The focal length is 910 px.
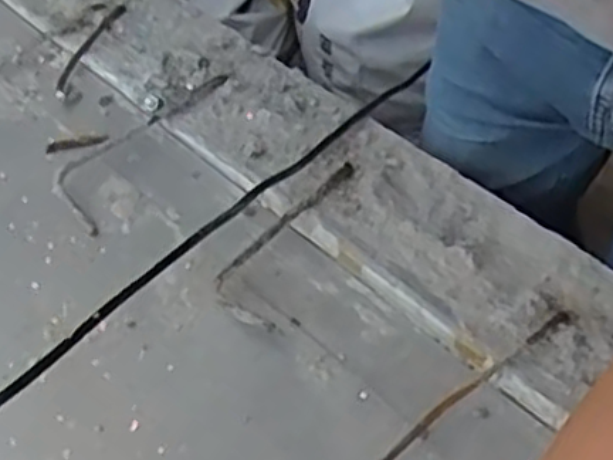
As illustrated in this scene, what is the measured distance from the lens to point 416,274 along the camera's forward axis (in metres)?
0.627

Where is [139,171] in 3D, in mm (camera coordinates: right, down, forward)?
(-134, -47, 729)

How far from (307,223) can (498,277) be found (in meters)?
0.141

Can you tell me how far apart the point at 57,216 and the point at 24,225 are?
0.083ft

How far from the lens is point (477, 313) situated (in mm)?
607

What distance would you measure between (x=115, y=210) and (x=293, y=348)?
194 mm

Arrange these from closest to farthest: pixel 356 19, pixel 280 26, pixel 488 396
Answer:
pixel 488 396
pixel 356 19
pixel 280 26

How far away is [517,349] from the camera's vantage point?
0.580m

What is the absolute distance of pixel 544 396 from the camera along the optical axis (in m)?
0.559

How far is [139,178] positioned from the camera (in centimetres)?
72.4

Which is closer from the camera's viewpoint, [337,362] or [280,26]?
[337,362]

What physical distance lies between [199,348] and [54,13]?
444 mm

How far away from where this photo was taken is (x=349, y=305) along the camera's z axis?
0.622m

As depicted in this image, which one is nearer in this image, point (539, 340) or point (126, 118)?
point (539, 340)

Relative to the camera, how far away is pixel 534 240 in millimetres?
649

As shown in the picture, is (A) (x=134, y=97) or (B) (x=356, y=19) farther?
(B) (x=356, y=19)

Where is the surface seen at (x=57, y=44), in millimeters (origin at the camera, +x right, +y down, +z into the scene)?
(-233, -173, 846)

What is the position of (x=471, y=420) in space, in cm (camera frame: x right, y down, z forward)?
(10.1, 11.6, 56.1)

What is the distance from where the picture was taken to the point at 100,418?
570 millimetres

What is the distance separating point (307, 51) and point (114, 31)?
31.2 cm

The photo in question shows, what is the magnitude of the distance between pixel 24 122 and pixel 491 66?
0.396 meters

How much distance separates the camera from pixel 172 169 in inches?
28.88

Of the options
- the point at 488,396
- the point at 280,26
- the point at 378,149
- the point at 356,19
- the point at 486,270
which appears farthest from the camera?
the point at 280,26
